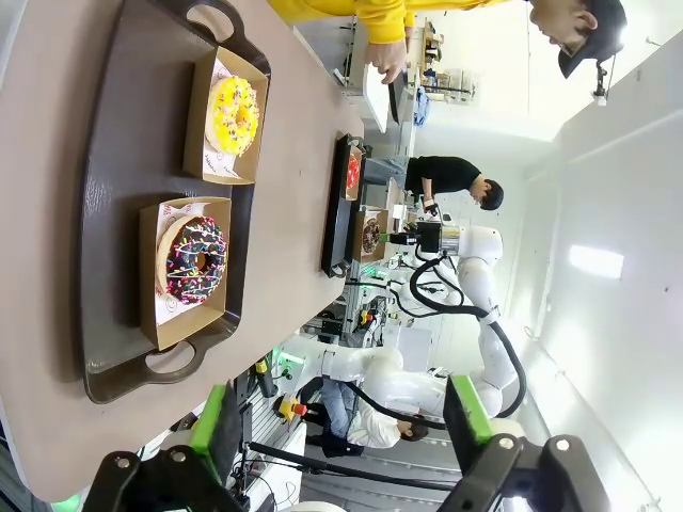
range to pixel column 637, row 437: 6ft
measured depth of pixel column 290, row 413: 4ft
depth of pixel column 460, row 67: 14ft
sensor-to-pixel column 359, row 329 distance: 10ft
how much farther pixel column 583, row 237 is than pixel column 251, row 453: 7ft
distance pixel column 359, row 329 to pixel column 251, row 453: 6ft
